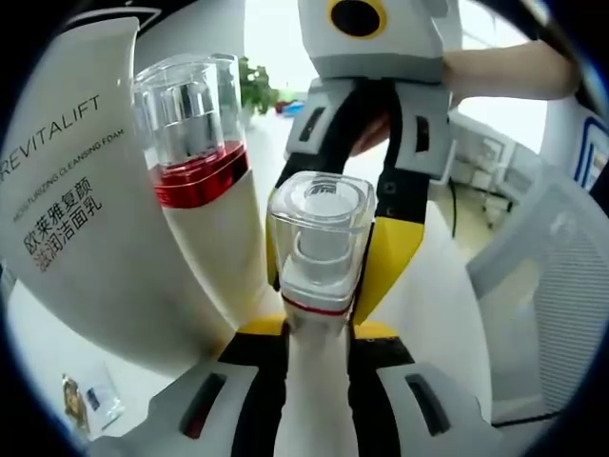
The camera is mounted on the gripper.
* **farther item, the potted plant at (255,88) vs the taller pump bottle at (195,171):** the potted plant
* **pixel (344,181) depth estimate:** 3.0 inches
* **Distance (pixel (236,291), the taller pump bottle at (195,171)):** 2.3 inches
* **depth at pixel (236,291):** 3.6 inches
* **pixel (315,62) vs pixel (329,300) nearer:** pixel (329,300)
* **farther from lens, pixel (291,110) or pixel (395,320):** pixel (291,110)
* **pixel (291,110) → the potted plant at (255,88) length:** 13.2 inches
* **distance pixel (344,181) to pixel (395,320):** 5.1 inches
